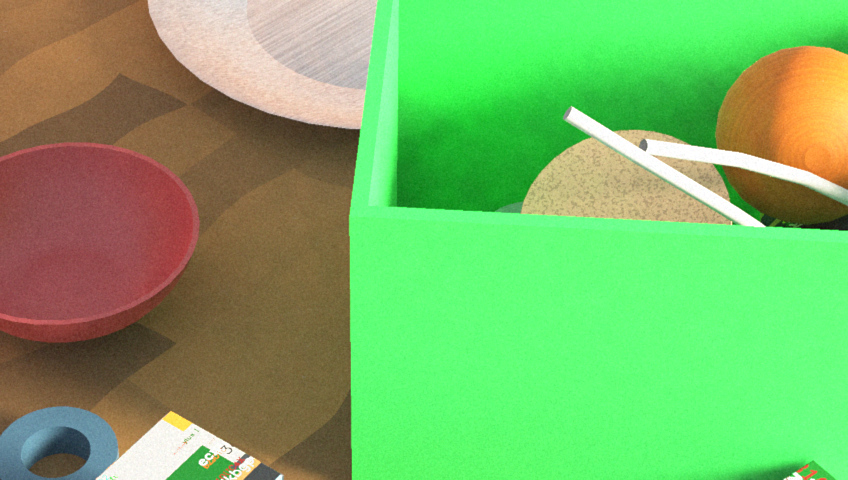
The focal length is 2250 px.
### Guess how far the surface at (x=545, y=271) is from the lens.
37.5 in

### Say the depth of the surface at (x=591, y=287).
37.6 in

### How far is the surface at (x=446, y=460) to the bowl located at (x=88, y=239)?
9.7 in

### I'd like to know the distance between the surface at (x=545, y=271) and the surface at (x=461, y=460).
5.0 in

